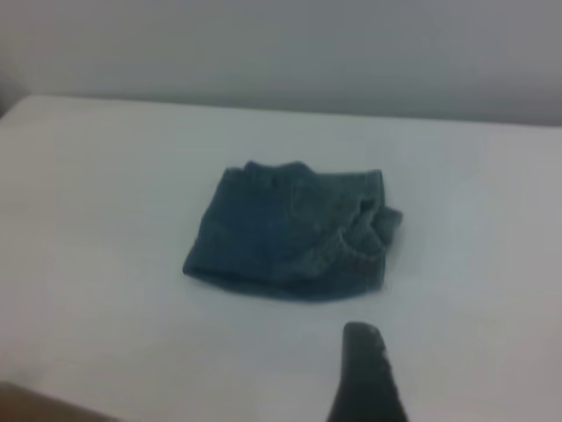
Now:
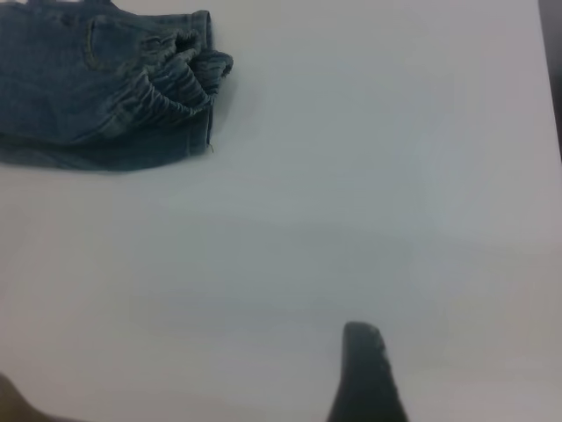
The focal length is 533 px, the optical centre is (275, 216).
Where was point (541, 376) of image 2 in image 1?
out of view
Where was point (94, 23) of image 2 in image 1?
[295, 186]
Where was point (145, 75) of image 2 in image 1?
[340, 235]
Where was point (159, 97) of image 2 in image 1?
[349, 250]
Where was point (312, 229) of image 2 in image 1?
[474, 361]
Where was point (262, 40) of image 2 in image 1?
[425, 192]
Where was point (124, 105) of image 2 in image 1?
[323, 257]
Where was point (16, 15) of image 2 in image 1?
[238, 178]
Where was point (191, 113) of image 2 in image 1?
[371, 260]
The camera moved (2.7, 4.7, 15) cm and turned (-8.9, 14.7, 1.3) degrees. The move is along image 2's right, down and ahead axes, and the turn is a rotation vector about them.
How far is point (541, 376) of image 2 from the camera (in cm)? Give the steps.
Match in image 1: out of view, so can't triangulate
Depth: about 41.2 cm
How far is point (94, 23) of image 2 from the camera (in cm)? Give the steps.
Match in image 1: (295, 186)
Lens distortion: small
Corrected for the turn = (295, 186) rotated by (8.9, -14.7, -1.3) degrees = (153, 100)
Disparity in y = 100 - 23 = 77 px
Pixels from centre = 100 - 216 = -116 px
Depth = (focal length * move down - pixels from centre * move ahead) / disparity = (533 * 4.7 - (-116) * 15) / 77 = (2505.1 - (-1740)) / 77 = 4245.1 / 77 = 55.1 cm
